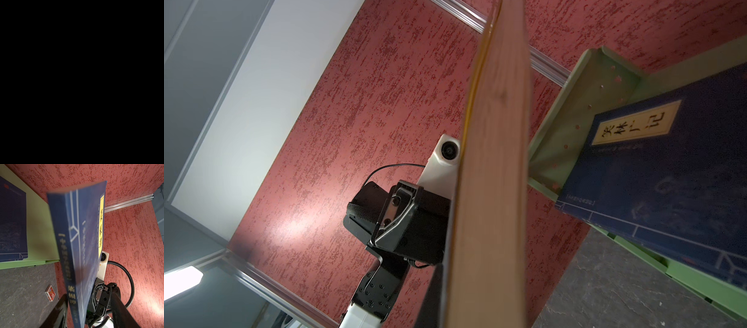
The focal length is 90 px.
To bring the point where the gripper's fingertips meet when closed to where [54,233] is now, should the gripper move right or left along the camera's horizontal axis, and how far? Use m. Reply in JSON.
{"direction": "left", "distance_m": 0.021}

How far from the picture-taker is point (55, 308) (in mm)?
76

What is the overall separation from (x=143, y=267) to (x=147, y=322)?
398mm

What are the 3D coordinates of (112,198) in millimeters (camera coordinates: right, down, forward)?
(241, -342, 698)

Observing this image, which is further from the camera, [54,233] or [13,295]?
[13,295]

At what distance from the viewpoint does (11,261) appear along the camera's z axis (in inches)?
6.80

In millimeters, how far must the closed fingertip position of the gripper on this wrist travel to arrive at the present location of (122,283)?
780

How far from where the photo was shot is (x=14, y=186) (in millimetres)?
185

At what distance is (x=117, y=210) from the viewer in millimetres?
811

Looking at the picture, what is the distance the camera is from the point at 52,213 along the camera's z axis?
0.145ft

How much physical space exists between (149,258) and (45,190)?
0.869 meters

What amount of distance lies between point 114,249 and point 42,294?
622 mm

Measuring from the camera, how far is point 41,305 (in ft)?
2.004

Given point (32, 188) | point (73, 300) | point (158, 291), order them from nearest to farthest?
1. point (73, 300)
2. point (32, 188)
3. point (158, 291)

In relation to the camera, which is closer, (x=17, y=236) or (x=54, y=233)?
(x=54, y=233)

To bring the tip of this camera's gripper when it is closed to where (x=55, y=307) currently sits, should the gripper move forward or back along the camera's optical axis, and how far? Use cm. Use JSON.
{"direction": "back", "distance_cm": 1.8}

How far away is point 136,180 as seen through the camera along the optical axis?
535 mm

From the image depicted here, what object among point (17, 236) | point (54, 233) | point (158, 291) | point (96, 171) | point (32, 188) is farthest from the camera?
point (158, 291)

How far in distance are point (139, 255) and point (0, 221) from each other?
847mm

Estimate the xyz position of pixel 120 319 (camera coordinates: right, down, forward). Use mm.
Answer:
(28, 48, 64)

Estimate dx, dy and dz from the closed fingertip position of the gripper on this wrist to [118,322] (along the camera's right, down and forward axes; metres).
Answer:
(0.022, 0.007, -0.022)

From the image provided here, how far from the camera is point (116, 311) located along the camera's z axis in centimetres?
7.4

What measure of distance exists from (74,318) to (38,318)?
63.4 cm

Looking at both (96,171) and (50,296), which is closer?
(96,171)

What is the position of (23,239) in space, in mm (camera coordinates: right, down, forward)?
(-116, -13, 195)

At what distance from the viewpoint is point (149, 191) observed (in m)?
0.667

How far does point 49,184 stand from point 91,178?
0.722ft
